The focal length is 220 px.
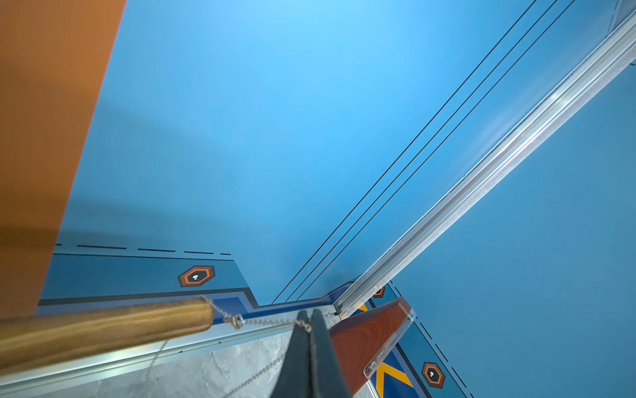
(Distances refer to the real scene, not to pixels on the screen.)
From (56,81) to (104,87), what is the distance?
0.02m

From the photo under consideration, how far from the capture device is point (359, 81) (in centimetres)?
22.0

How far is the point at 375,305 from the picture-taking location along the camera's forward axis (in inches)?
23.50

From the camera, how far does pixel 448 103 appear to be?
12.18 inches

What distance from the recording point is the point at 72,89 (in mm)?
133

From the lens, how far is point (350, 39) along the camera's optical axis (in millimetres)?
190

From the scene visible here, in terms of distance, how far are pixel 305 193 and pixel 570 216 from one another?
0.48m

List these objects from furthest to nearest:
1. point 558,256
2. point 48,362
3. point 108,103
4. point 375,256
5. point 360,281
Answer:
1. point 360,281
2. point 375,256
3. point 558,256
4. point 108,103
5. point 48,362

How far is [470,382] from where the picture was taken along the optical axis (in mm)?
437

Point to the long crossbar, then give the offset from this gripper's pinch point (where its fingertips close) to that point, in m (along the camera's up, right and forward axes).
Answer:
[138,325], offset (-0.006, -0.080, 0.007)

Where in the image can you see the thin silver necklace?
(262, 322)

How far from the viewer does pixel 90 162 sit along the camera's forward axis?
160mm

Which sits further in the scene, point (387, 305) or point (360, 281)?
point (360, 281)

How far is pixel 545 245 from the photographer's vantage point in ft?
1.35

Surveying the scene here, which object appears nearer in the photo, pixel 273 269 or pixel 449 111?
pixel 449 111

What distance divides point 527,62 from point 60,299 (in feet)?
2.13

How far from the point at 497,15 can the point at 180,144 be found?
35.6 centimetres

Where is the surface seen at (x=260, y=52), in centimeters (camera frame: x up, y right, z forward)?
(9.9, -3.7, 16.5)

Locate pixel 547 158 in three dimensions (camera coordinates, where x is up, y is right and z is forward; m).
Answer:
(0.066, 0.461, 0.433)
